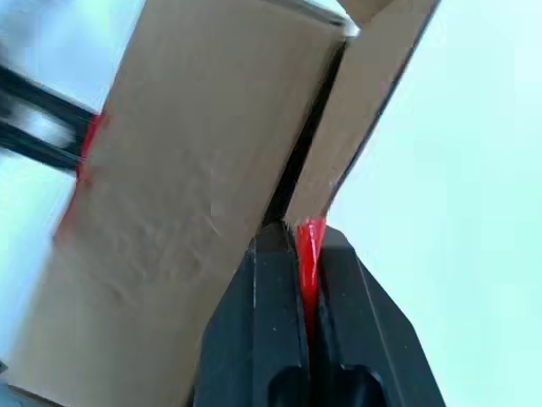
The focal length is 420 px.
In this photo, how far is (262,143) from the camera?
0.113 meters

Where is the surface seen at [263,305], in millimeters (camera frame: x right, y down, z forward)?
(-1, 15, 64)

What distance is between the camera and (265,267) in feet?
0.231

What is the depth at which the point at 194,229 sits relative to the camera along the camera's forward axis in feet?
0.378

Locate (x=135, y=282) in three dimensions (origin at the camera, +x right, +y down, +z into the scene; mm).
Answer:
(-38, 22, 118)

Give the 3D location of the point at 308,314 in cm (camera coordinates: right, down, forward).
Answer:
(0.6, 1.8, 6.9)

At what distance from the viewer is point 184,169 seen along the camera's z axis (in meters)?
0.118

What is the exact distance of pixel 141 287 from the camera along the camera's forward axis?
11.7cm

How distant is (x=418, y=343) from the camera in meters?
0.063

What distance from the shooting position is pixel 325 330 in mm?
62

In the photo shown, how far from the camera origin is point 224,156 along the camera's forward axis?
4.51 inches

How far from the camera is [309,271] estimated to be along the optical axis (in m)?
0.071

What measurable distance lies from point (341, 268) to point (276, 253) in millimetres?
11
